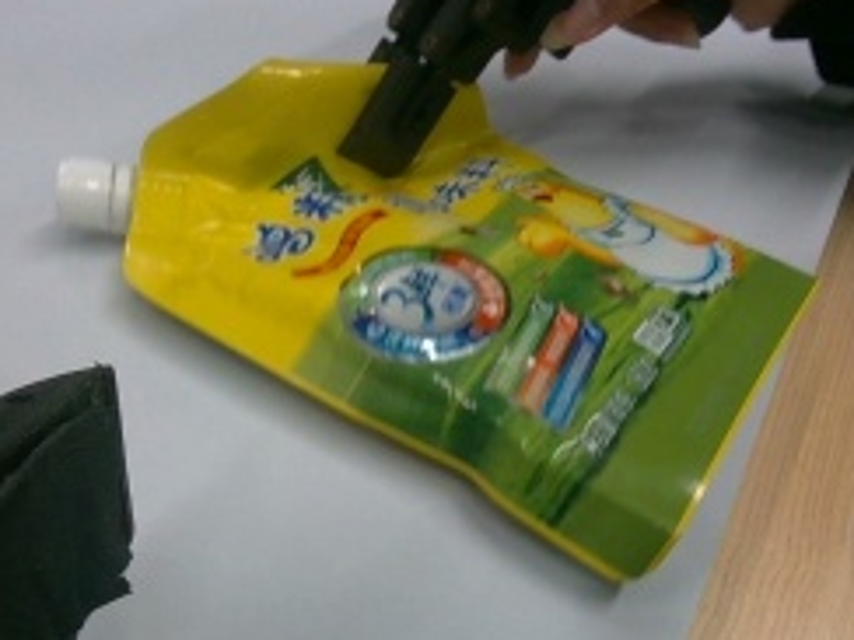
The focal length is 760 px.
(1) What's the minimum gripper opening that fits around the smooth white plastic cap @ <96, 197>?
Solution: 2.1 cm
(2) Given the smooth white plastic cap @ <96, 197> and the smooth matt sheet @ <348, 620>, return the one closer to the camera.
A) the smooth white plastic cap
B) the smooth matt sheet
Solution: B
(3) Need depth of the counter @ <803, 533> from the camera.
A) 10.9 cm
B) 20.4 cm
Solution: B
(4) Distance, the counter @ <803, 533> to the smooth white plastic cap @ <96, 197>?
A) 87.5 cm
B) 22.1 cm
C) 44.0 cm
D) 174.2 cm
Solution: B
